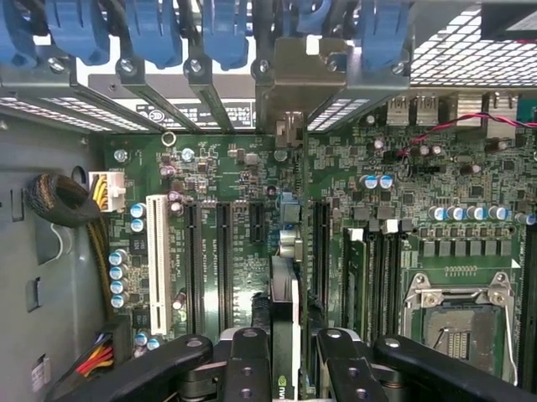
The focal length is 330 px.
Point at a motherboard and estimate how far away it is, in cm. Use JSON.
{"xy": [413, 234], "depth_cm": 21.5}
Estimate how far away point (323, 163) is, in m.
0.210
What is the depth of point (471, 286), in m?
0.218
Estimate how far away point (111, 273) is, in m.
0.204
